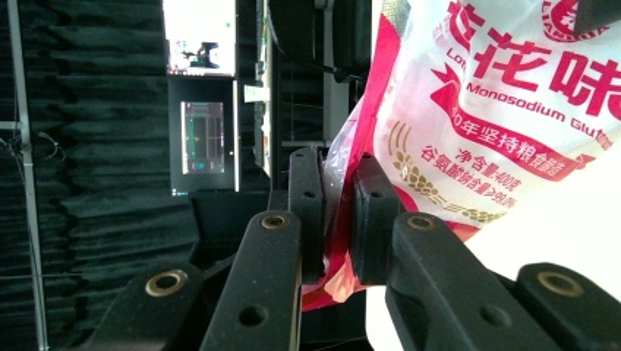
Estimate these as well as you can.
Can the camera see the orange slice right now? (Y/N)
N
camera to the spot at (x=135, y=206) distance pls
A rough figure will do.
roughly 207 centimetres
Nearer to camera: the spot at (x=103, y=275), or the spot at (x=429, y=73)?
the spot at (x=429, y=73)
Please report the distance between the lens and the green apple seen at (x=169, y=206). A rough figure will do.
I'd need a view that shows the green apple, and this one doesn't.
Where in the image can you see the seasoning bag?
(x=506, y=108)
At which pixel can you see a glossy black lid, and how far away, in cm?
I'd need a view that shows the glossy black lid, and this one doesn't.
